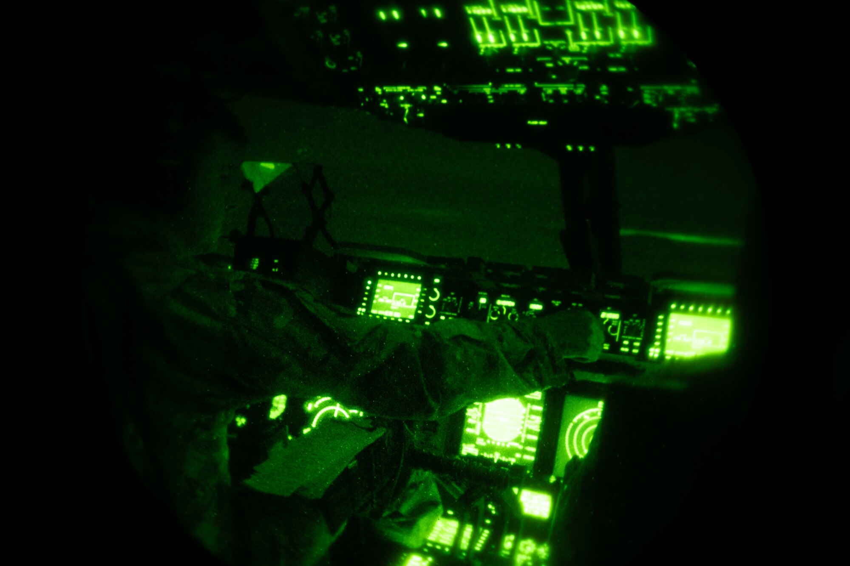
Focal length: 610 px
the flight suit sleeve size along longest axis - 0.62 metres
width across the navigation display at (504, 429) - 0.17 metres
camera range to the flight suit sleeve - 0.86 metres
